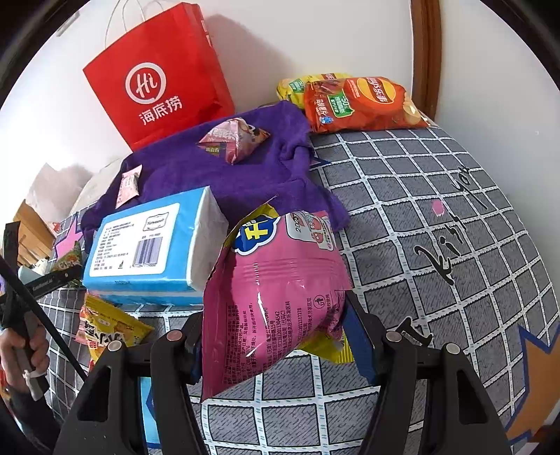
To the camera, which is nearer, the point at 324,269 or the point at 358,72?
the point at 324,269

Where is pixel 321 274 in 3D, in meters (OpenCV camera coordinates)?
(0.016, 0.017, 0.094)

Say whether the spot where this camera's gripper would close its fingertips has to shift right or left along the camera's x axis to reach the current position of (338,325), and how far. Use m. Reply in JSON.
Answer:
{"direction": "right", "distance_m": 0.026}

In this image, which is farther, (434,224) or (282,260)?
(434,224)

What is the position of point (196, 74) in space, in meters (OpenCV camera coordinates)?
(-0.143, -0.264, 0.253)

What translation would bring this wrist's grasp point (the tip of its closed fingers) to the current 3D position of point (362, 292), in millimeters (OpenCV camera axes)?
(59, 6, 25)

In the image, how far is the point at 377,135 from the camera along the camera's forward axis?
0.870ft

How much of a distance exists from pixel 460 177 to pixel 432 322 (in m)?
0.20

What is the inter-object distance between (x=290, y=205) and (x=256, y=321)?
12.3 cm

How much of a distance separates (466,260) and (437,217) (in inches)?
2.12

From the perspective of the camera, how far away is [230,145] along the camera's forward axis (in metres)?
0.24

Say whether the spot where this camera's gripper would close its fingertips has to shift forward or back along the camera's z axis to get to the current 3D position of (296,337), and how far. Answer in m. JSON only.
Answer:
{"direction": "back", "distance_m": 0.045}

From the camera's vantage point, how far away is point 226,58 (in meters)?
0.32

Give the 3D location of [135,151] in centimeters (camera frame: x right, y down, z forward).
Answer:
(-29.7, -17.1, 32.7)

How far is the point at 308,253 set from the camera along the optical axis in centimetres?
9.6

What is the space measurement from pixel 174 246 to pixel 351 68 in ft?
1.65

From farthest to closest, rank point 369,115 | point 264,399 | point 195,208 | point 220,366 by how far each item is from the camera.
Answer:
point 369,115 → point 195,208 → point 264,399 → point 220,366

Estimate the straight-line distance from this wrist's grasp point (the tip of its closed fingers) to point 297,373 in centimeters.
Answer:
6.0

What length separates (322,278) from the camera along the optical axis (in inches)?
3.70

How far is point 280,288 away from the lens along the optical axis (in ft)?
0.28

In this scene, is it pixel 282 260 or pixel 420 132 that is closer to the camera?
pixel 282 260

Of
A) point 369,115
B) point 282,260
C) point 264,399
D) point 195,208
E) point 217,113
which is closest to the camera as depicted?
point 282,260

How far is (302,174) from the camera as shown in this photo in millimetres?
191

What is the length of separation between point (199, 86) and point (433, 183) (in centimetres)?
37.4

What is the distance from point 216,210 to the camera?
0.18 m

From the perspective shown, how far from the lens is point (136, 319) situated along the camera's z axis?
152 mm
